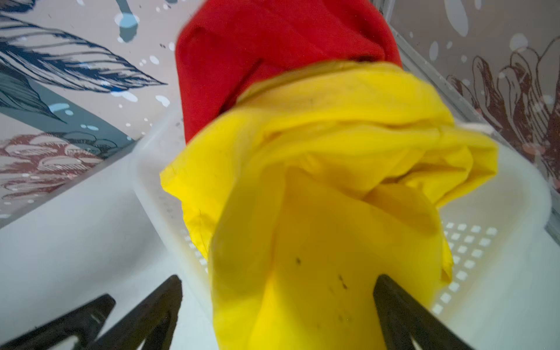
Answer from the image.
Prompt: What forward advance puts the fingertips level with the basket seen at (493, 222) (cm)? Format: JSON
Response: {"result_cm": 5.9}

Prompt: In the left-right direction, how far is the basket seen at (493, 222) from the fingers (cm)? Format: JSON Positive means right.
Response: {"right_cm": 17.2}

